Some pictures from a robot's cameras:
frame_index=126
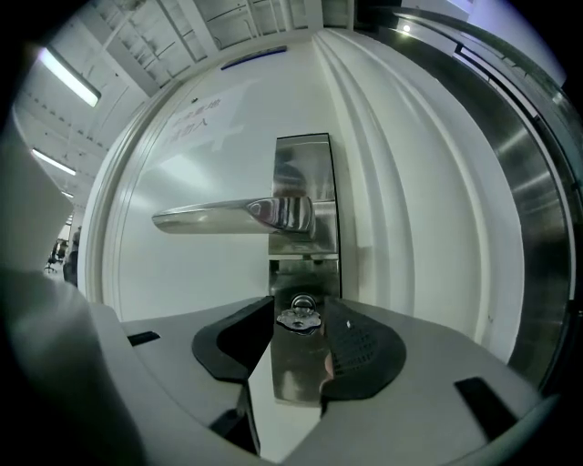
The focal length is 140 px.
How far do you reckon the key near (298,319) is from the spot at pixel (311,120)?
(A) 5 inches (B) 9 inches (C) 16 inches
(B) 9 inches
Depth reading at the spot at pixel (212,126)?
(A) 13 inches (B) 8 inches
(B) 8 inches
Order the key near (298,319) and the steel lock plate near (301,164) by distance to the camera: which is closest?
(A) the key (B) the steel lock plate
(A) the key
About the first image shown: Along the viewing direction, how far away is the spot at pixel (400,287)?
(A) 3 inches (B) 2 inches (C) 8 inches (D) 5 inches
(A) 3 inches
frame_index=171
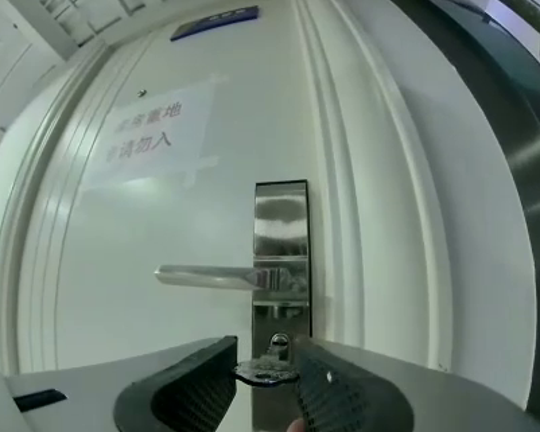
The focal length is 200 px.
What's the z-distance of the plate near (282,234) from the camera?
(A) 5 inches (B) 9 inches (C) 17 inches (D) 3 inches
(B) 9 inches
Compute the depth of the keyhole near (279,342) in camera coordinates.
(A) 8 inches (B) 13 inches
(A) 8 inches
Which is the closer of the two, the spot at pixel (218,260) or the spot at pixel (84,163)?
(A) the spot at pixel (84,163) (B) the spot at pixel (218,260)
(B) the spot at pixel (218,260)
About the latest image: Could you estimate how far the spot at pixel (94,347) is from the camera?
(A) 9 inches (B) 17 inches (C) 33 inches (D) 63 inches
(A) 9 inches
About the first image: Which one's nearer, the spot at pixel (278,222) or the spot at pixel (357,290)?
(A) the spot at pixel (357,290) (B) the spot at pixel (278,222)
(B) the spot at pixel (278,222)
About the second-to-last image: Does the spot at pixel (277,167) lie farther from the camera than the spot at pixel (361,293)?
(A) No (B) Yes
(B) Yes
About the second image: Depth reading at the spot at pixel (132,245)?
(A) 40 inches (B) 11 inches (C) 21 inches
(B) 11 inches
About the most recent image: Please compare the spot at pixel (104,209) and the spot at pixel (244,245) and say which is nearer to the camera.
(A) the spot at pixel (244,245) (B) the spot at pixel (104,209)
(A) the spot at pixel (244,245)
